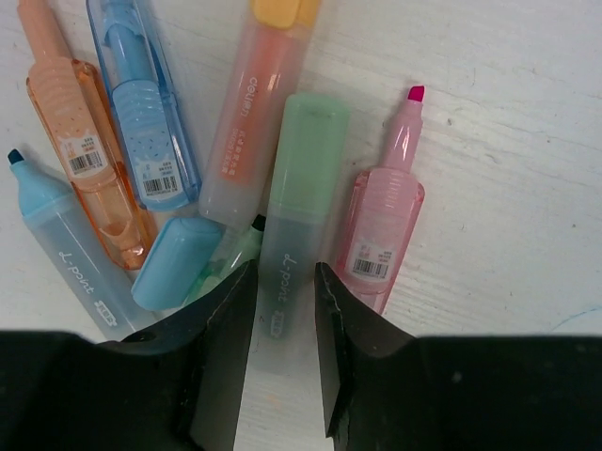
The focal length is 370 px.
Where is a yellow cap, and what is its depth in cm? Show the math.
Pixel: (280, 14)
Edge pixels: (254, 14), (316, 14)
Size in pixels = 316 - 254 = 62 px
Real size ≈ 2.1 cm
Distance from the camera = focal length * real size / size in pixels = 370 * 2.1 / 62 = 12.5 cm
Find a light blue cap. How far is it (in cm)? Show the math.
Pixel: (184, 246)
Edge pixels: (148, 309), (201, 218)
Size in pixels = sqrt((201 - 148)^2 + (309 - 218)^2) = 105 px
Real size ≈ 4.5 cm
Distance from the camera = focal length * real size / size in pixels = 370 * 4.5 / 105 = 15.9 cm
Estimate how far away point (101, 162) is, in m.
0.14
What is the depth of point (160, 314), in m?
0.17
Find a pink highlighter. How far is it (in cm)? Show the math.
Pixel: (388, 199)
Edge pixels: (354, 183), (420, 206)
Size in pixels = sqrt((420 - 354)^2 + (206 - 183)^2) = 70 px
Real size ≈ 2.7 cm
Distance from the camera = focal length * real size / size in pixels = 370 * 2.7 / 70 = 14.3 cm
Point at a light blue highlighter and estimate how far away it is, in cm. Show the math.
Pixel: (138, 84)
Edge pixels: (112, 110), (174, 92)
Size in pixels = sqrt((174 - 112)^2 + (110 - 92)^2) = 65 px
Real size ≈ 2.5 cm
Distance from the camera = focal length * real size / size in pixels = 370 * 2.5 / 65 = 14.2 cm
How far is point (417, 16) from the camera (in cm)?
13.4
